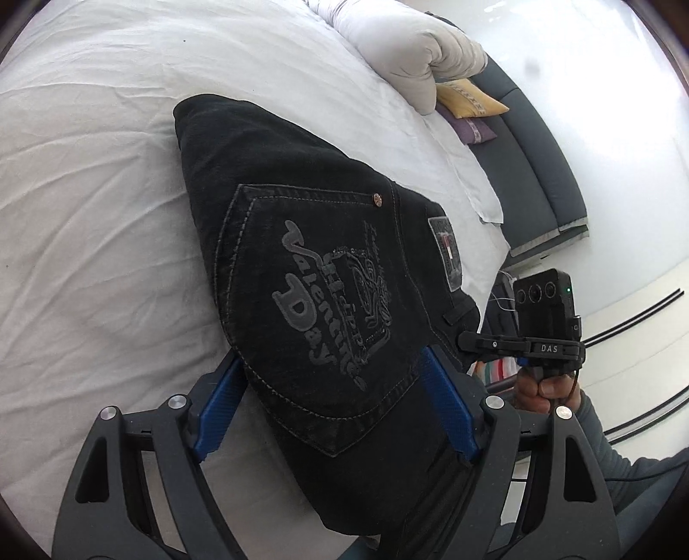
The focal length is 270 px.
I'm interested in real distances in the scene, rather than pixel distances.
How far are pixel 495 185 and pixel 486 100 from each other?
0.518 metres

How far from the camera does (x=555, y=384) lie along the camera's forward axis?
0.196 meters

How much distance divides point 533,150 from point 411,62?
3.169ft

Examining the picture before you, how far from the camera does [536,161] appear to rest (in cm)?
114.5

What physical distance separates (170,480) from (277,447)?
8.6 centimetres

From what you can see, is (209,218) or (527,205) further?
(527,205)

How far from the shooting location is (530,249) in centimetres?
130.4

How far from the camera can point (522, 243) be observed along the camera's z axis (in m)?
1.309

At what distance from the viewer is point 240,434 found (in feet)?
0.353

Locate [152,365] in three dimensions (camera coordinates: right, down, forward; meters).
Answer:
(-0.079, 0.034, 0.087)

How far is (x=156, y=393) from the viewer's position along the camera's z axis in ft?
0.274

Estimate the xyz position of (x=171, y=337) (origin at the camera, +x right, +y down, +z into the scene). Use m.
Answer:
(-0.074, 0.023, 0.097)

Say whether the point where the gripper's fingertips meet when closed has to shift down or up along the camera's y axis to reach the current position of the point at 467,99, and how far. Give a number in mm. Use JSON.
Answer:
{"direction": "up", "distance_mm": 1017}

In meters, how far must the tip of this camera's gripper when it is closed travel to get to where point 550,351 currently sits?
0.208

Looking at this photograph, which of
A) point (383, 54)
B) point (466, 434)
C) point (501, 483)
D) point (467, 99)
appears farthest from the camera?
point (467, 99)

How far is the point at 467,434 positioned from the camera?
66 millimetres

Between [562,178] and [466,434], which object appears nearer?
[466,434]

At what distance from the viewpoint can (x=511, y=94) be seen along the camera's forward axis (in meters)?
1.112

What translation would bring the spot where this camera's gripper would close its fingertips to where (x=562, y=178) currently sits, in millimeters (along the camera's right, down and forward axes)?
(1271, -643, 945)

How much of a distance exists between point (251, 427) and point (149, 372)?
0.056 meters

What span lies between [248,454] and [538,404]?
0.888ft

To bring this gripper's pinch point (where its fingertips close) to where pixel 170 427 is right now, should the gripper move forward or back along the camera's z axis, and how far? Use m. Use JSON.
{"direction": "back", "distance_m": 0.074}

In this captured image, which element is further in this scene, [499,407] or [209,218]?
[209,218]

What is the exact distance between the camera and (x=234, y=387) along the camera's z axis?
9.4 cm

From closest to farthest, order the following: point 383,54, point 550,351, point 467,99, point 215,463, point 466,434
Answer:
1. point 466,434
2. point 215,463
3. point 550,351
4. point 383,54
5. point 467,99

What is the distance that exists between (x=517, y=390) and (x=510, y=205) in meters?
1.453

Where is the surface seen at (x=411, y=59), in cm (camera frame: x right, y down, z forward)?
(24.9, -82.4, 70.3)
